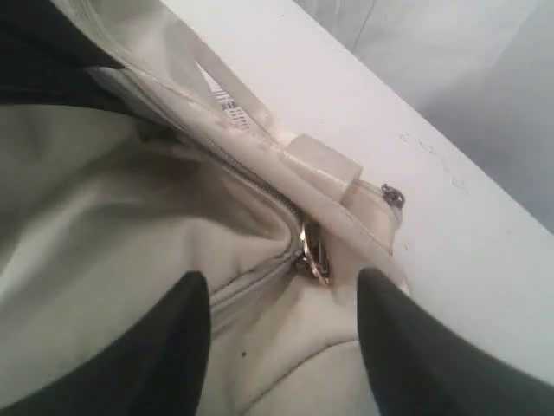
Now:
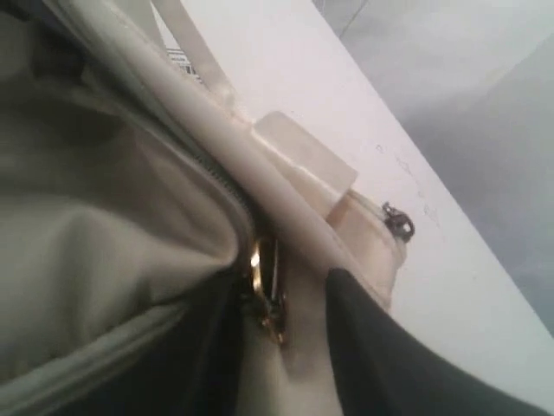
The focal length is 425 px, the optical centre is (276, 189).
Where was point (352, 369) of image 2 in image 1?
on the gripper
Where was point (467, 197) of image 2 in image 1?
[496, 163]
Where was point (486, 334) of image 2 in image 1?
[527, 279]
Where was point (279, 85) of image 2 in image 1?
[305, 104]
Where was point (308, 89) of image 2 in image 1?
[331, 102]
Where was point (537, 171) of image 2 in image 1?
[550, 128]
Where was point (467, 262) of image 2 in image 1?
[500, 220]
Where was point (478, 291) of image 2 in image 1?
[514, 244]
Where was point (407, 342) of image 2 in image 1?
on the gripper
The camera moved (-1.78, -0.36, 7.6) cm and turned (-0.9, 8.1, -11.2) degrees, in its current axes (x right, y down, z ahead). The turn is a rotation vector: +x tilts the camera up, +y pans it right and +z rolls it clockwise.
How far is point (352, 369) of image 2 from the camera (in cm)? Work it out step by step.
In image 1: it moves with the camera, so can't triangulate
Depth ~ 8.5 cm
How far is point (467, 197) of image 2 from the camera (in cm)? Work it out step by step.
In image 1: (496, 163)
Lens distortion: small
Without the rotation = (496, 163) rotated by (0.9, -8.1, 11.2) degrees = (426, 193)
Disparity in x = 426 - 467 = -41 px
Pixels from centre = 426 - 276 = 150 px
Depth = (focal length * move right - pixels from centre * move ahead) / disparity = (425 * (-1.78) - 150 * 7.6) / (-41) = (-756.5 - 1140) / (-41) = -1896.5 / (-41) = 46.3 cm
